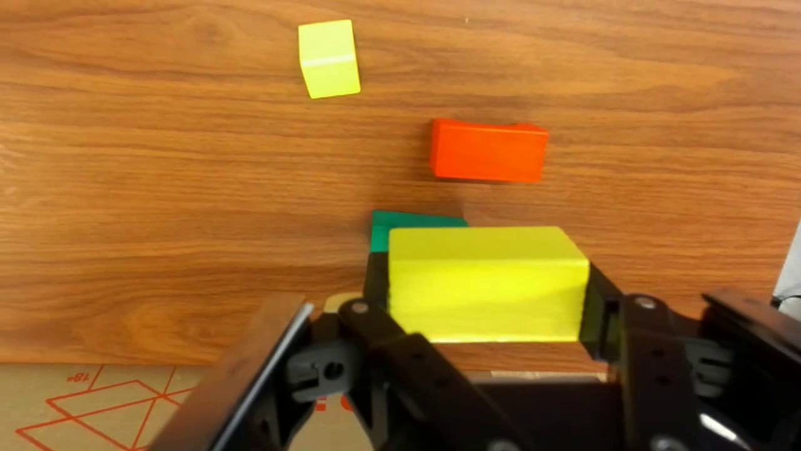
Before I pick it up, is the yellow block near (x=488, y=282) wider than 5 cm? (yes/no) No
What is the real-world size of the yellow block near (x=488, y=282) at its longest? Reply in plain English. 6.2 cm.
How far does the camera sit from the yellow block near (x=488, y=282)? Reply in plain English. The yellow block near (x=488, y=282) sits about 14.2 cm away.
